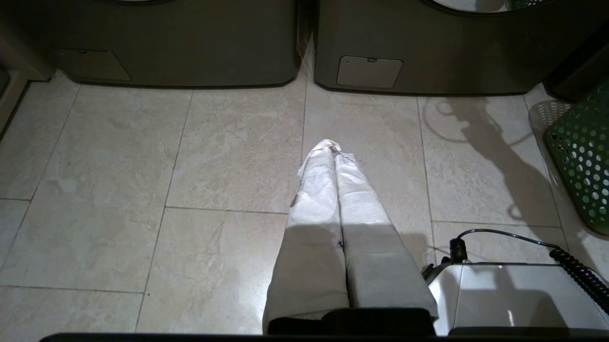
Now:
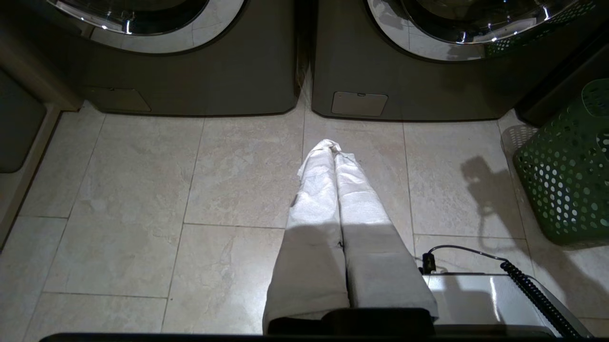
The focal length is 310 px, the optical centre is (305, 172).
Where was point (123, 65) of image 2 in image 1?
[93, 18]
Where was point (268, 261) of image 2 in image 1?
[262, 251]
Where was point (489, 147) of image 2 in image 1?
[515, 125]
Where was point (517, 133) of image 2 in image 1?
[547, 110]
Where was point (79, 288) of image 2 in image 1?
[40, 280]
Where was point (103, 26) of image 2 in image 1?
out of view
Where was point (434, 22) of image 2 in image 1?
out of view
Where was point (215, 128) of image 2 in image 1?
[204, 101]
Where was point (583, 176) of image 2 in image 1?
out of view
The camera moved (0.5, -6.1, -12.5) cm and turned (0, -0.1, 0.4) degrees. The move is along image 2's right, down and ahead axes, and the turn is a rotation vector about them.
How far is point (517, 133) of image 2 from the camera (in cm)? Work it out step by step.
In image 1: (547, 110)
Lens distortion: small
Without the rotation = (547, 110) rotated by (0, 0.1, -0.4) degrees = (547, 108)
Shift in x = 547 - 517 = 30 px
Pixels from centre = 547 - 305 = 242 px
Depth = (focal length · move right - pixels from centre · move ahead) / shift = (310 · 0.5 - 242 · (-12.5)) / 30 = (155 - (-3025)) / 30 = 3180 / 30 = 106.0 cm
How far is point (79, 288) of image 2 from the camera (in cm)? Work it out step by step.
In image 1: (40, 280)
Lens distortion: small
Without the rotation = (40, 280) rotated by (0, 0.1, -0.4) degrees = (42, 282)
Shift in x = 42 - 79 = -37 px
Pixels from centre = 42 - 305 = -263 px
Depth = (focal length · move right - pixels from centre · move ahead) / shift = (310 · 0.5 - (-263) · (-12.5)) / (-37) = (155 - 3287.5) / (-37) = -3132.5 / (-37) = 84.7 cm
